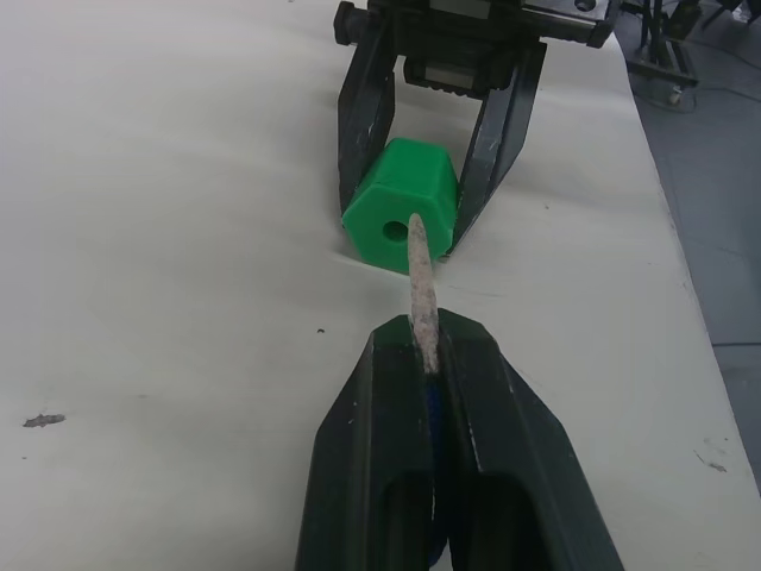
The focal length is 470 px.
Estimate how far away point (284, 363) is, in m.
0.13
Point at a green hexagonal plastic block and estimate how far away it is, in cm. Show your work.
Pixel: (410, 179)
Edge pixels: (389, 268), (415, 141)
Span in pixels = √((415 - 389)² + (268 - 141)²) = 130 px
True span ≈ 4.3 cm
Distance from the camera = focal length · true span / span in pixels = 470 · 4.3 / 130 = 15.5 cm
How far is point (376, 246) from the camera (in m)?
0.15
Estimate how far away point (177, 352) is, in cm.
12.5
